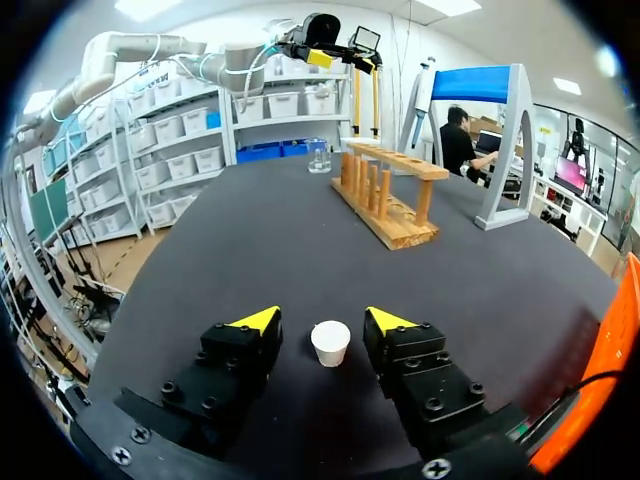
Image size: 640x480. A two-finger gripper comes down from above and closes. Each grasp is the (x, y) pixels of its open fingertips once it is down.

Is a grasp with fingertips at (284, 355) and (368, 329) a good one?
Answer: Yes

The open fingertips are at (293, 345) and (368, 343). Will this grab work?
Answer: Yes

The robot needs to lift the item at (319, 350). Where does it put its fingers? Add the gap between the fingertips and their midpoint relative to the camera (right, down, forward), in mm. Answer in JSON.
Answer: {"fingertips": [[297, 351], [364, 348]], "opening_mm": 42, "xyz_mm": [4, 72, 117]}

